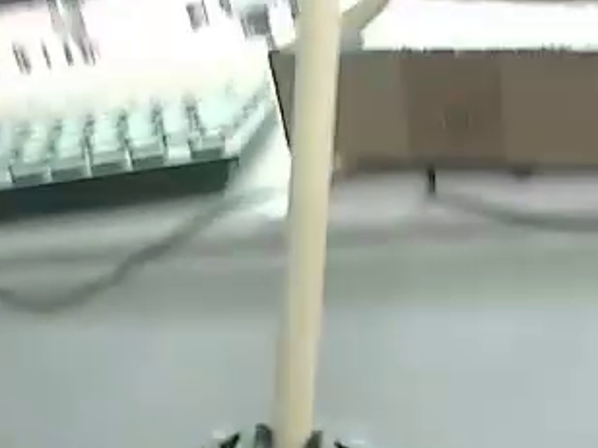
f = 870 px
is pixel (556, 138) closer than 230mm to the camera nope
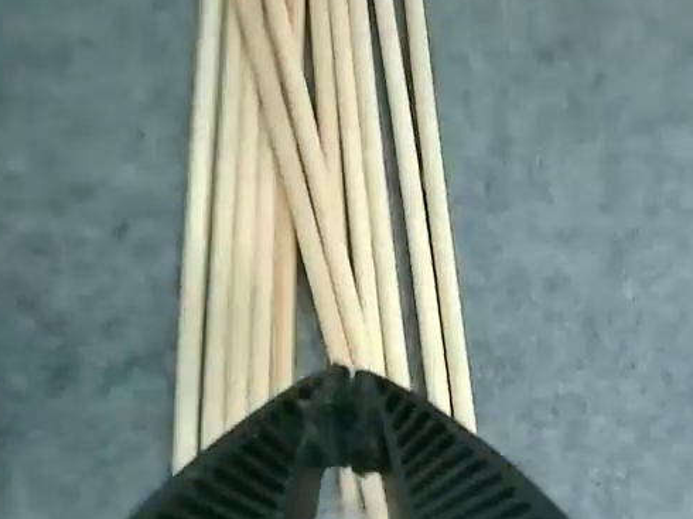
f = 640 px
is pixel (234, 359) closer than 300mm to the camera yep
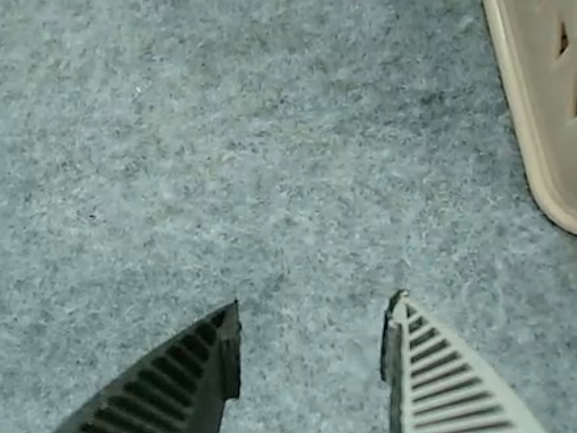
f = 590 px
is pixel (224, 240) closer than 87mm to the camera nope
